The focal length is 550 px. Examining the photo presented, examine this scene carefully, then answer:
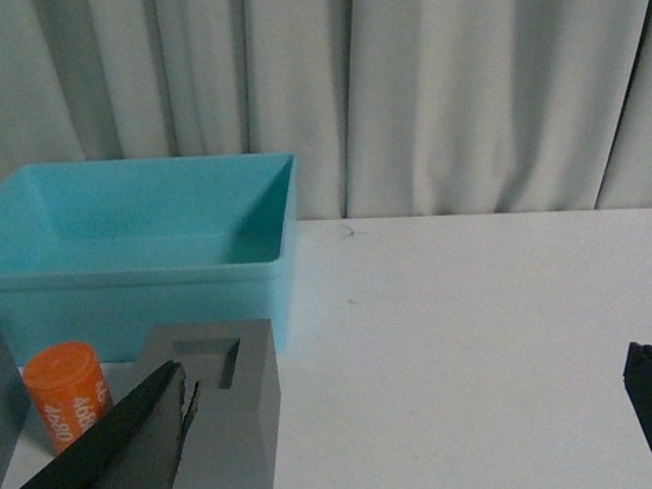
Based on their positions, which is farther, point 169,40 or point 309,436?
point 169,40

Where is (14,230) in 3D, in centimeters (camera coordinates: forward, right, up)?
(60.0, -33.9, 1.6)

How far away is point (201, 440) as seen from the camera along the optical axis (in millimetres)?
337

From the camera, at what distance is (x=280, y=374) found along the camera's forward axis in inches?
18.53

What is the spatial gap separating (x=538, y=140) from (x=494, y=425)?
0.368 metres

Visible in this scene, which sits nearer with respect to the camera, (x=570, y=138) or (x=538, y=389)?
(x=538, y=389)

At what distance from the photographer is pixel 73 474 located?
7.2 cm

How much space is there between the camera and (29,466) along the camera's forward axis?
0.400m

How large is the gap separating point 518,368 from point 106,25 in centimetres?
51.3

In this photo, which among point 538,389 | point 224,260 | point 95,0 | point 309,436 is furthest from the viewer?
point 224,260

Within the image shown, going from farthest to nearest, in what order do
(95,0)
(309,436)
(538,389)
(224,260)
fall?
1. (224,260)
2. (95,0)
3. (538,389)
4. (309,436)

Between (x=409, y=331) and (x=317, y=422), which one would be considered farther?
(x=409, y=331)

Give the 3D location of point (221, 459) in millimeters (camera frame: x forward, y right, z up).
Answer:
(349, -66, -137)

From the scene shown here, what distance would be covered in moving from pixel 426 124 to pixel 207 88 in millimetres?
246

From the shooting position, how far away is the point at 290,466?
0.391 m

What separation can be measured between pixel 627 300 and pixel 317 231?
13.78 inches

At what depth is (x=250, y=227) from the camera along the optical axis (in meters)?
0.667

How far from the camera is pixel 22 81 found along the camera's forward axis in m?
0.598

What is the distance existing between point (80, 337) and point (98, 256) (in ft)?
0.644

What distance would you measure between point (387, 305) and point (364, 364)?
0.286 ft

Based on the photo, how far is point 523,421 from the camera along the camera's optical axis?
0.416 metres

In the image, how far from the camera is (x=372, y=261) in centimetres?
61.5

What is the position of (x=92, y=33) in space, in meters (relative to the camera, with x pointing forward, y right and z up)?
(0.579, -0.246, 0.223)
